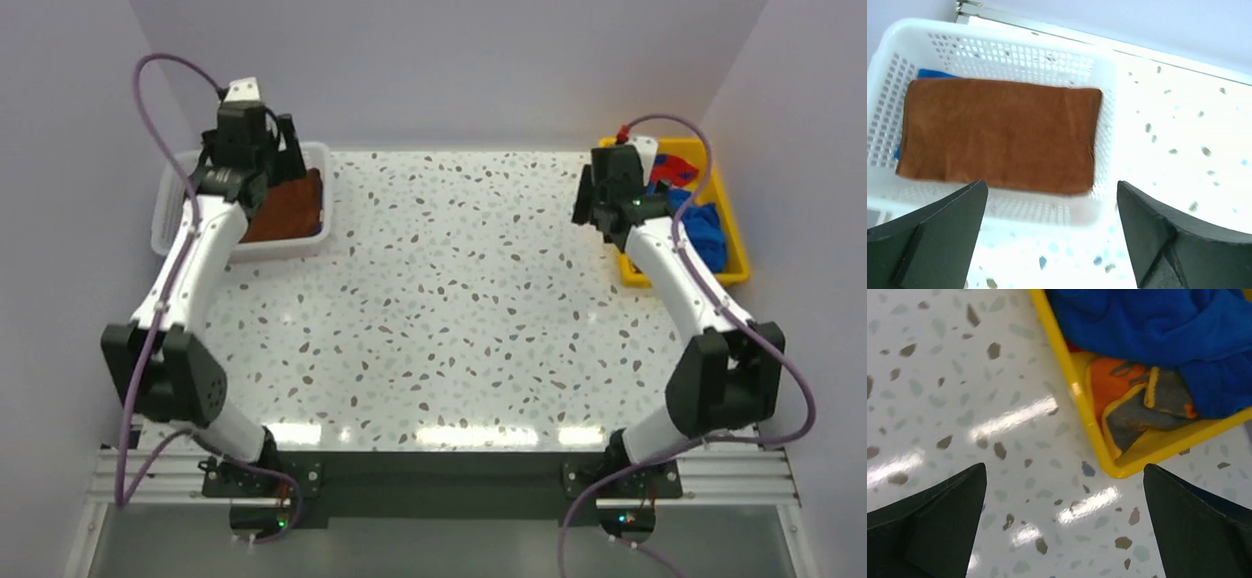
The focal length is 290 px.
How far away does the yellow bin at [1108, 462] sit from the point where this was shot? [m] Use a full sentence.
The range from the camera to the yellow bin at [1108, 462] is 0.274 m.

Relative to the camera, is the crumpled blue towel at [1155, 310] nearer than the point at [943, 478]?
Yes.

Distance from camera to the point at [1057, 355]: does it exceed 0.2 m?
Yes.

depth from camera for the point at [1003, 464]
[m] Use a full sentence.
The point at [1003, 464] has a depth from the camera of 0.322 m.

Out of the point at [1177, 478] and the point at [1195, 379], which one is the farther away? Use a full sentence.
Between the point at [1177, 478] and the point at [1195, 379], the one lying at greater depth is the point at [1195, 379].

